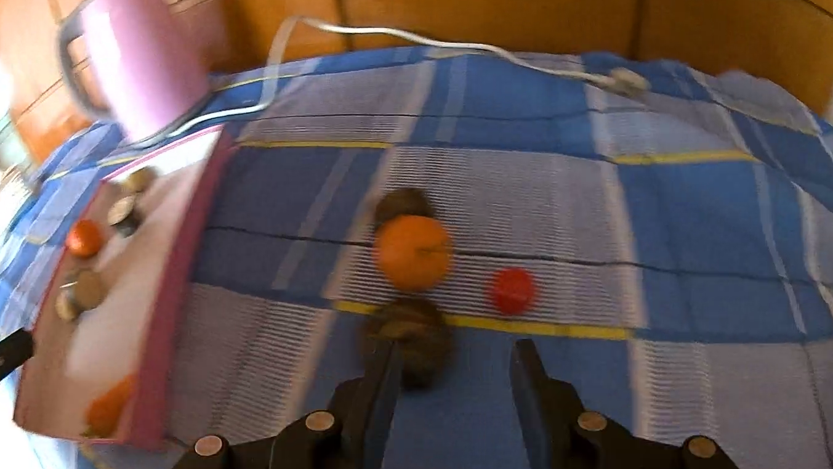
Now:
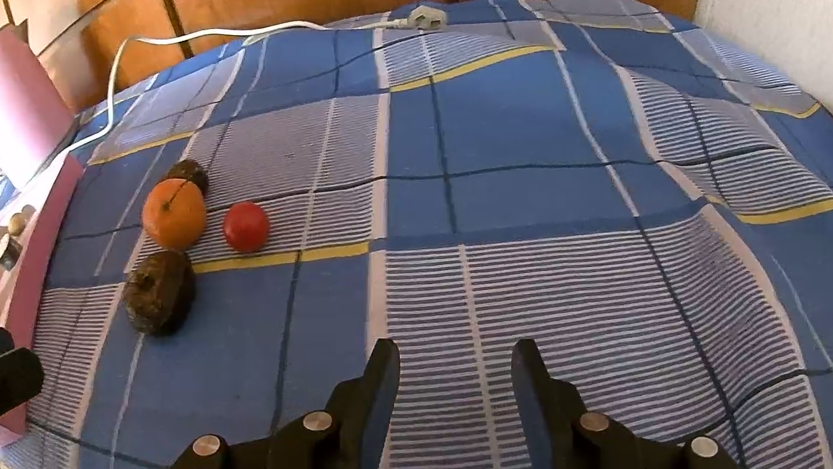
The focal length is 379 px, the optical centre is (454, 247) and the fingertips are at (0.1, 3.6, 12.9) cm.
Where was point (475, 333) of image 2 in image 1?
[708, 421]
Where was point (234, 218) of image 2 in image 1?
[509, 283]
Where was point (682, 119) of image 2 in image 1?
out of view
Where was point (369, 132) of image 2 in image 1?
[604, 206]
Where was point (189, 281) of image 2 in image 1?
[445, 335]
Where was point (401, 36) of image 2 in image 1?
[613, 101]
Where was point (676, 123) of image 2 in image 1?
out of view
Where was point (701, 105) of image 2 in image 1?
out of view
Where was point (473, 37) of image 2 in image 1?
[681, 125]
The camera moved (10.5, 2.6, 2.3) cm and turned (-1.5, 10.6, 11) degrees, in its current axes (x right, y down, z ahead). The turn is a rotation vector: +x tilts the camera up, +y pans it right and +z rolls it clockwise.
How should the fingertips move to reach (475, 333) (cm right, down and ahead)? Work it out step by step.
Match in image 1: (708, 421)
Lens distortion: too large to triangulate
Depth ≈ 14.6 cm
Right of the camera = (x - centre x) × depth / focal length = (475 - 454) × 14.6 / 379 = 0.8 cm
Down from the camera = (y - centre y) × depth / focal length = (333 - 247) × 14.6 / 379 = 3.3 cm
From the fingertips = (right, down, depth) - fingertips = (0.8, 3.3, 14.6) - (0.1, 3.6, 12.9) = (0.7, -0.3, 1.7) cm
Would the fingertips close on that exact spot? no
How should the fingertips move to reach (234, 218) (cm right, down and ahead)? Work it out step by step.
Match in image 1: (509, 283)
Lens distortion: too large to triangulate
Depth ≈ 16.6 cm
Right of the camera ≈ -11.0 cm
Down from the camera ≈ -1.5 cm
From the fingertips = (right, down, depth) - fingertips = (-11.0, -1.5, 16.6) - (0.1, 3.6, 12.9) = (-11.1, -5.1, 3.7) cm
Would the fingertips close on that exact spot? no
